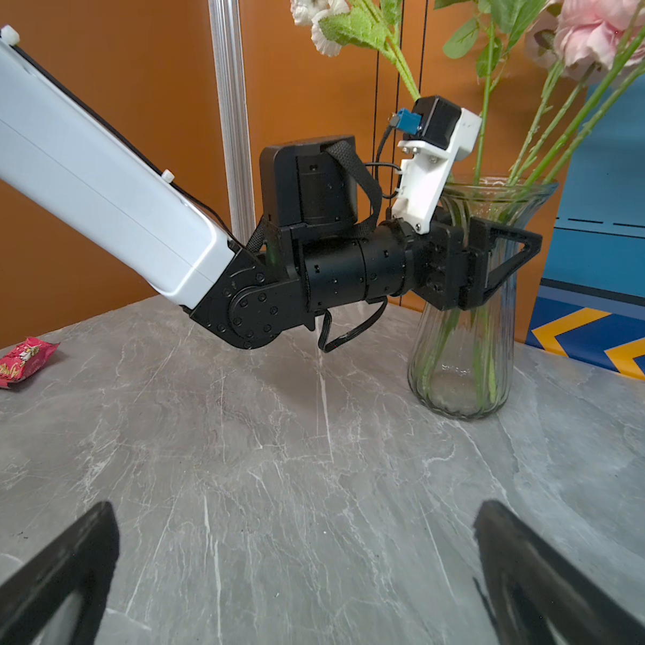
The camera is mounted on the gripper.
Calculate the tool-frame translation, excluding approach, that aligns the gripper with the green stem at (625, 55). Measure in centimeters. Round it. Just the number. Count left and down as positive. [-23, -12]
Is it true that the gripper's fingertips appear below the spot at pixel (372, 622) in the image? no
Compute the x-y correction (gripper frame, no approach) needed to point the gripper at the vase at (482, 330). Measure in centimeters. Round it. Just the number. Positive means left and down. [-18, 8]
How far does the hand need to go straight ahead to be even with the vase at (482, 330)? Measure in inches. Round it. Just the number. 9
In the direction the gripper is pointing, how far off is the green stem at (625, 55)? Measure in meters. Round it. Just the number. 0.23
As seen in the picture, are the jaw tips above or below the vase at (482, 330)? below
